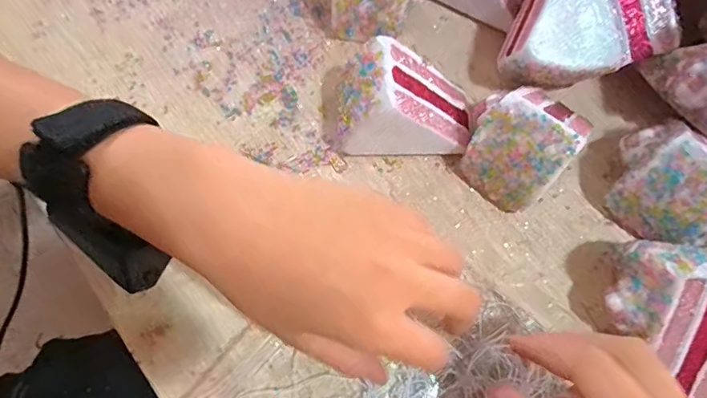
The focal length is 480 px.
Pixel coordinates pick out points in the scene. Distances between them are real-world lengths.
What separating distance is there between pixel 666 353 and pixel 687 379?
24 millimetres

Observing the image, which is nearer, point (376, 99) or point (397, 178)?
point (376, 99)

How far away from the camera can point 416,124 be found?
279mm

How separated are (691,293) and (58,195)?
0.31 meters

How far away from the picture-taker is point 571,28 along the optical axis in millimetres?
291

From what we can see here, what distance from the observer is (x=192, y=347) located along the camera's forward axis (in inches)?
10.88

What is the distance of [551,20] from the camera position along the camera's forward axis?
28.9cm

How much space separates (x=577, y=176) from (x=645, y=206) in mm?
45

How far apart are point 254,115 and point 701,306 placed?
27.9 centimetres

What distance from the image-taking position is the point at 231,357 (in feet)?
0.90

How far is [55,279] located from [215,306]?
927 mm

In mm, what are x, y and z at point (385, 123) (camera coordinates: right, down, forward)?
(19, -43, 275)

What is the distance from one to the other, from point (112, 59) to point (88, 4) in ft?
0.17

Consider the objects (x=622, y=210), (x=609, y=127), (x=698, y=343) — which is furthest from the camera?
(x=609, y=127)

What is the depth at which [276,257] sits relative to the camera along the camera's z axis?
194 millimetres

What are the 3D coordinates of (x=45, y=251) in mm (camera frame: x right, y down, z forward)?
(-659, 112, 1028)

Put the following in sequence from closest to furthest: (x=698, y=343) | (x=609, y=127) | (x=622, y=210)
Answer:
(x=698, y=343), (x=622, y=210), (x=609, y=127)

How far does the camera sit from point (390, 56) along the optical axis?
10.57 inches

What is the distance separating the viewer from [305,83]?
0.33 meters

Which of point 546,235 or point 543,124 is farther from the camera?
point 546,235

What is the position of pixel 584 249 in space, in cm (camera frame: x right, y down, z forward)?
(14.8, 3.2, 30.9)

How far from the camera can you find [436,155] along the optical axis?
1.051ft

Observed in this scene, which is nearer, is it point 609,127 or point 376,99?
point 376,99
